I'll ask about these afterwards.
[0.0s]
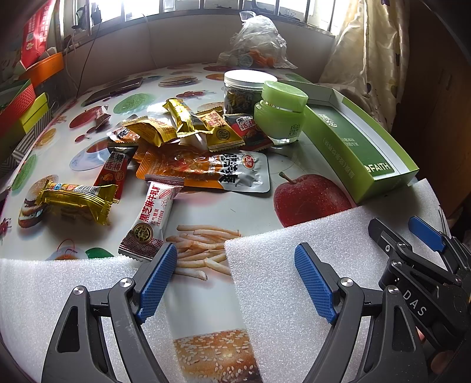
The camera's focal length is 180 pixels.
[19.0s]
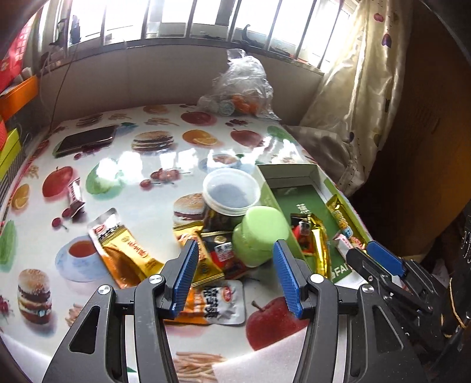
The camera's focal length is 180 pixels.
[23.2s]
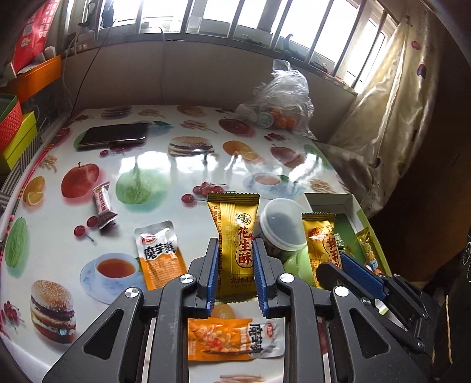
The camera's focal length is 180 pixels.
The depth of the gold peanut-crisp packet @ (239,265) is 108 millimetres.
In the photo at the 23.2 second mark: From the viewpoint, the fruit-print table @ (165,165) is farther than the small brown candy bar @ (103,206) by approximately 99 millimetres.
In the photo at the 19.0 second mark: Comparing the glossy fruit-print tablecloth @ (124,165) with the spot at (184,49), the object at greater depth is the spot at (184,49).
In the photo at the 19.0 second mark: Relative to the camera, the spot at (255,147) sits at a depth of 400 millimetres.
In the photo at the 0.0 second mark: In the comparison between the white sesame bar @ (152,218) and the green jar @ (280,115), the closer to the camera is the white sesame bar.
